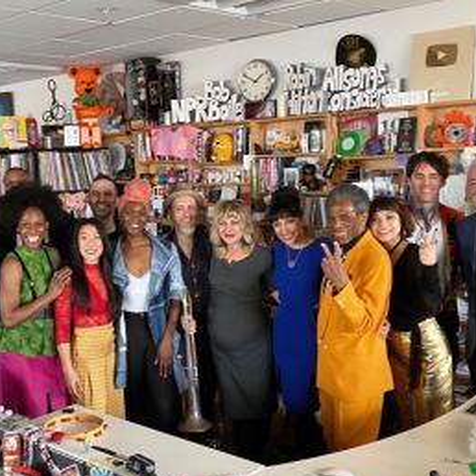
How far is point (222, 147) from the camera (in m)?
5.613
